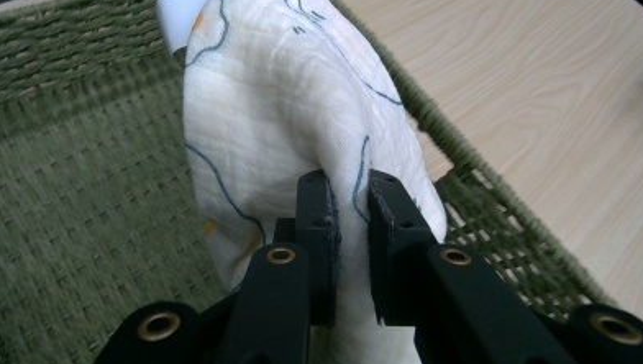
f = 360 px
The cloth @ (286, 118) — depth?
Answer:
approximately 108 millimetres
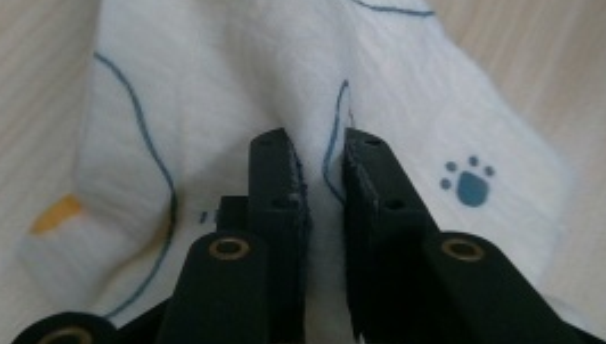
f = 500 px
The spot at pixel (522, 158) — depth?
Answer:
approximately 158 millimetres
